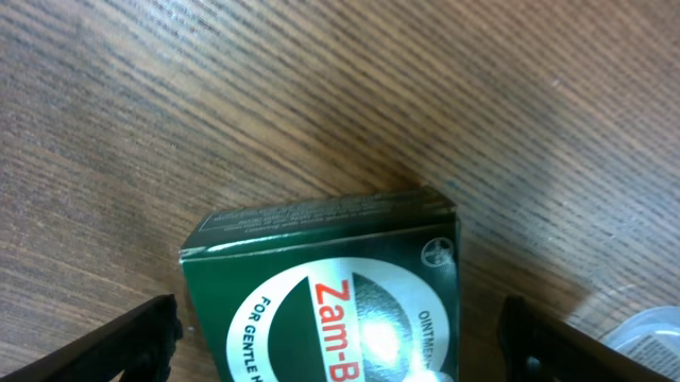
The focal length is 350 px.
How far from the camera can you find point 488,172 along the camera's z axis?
0.100m

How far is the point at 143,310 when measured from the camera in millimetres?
81

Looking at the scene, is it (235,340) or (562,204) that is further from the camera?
(562,204)

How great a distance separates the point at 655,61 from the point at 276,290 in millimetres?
117

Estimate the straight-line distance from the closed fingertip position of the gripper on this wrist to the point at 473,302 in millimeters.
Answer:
49

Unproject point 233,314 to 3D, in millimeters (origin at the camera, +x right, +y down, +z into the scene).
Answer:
(-25, 28, 79)

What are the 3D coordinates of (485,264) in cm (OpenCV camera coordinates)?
(4.6, 2.3, 11.0)

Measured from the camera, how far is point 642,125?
0.099 metres

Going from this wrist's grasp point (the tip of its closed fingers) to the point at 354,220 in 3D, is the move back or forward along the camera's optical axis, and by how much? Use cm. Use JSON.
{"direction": "back", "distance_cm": 1.7}

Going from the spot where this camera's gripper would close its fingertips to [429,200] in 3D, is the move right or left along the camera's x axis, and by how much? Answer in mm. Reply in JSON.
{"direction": "right", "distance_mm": 24}

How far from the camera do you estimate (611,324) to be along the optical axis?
0.123 meters

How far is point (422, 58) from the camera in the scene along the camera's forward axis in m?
0.089

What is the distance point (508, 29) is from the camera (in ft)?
0.289

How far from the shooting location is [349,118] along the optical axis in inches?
3.64

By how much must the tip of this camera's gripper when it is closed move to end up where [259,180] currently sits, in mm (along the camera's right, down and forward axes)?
(-22, -37, 1)

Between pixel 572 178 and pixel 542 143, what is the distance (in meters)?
0.016

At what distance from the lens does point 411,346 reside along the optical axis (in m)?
0.087

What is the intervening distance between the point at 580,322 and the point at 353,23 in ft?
0.413

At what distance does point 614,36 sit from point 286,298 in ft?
0.355

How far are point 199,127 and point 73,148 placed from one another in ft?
0.110

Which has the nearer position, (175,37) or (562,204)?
(175,37)

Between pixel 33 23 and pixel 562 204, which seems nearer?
pixel 33 23

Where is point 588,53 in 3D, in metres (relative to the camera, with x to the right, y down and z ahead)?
(0.066, -0.037, 0.092)

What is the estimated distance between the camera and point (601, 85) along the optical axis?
0.310 ft
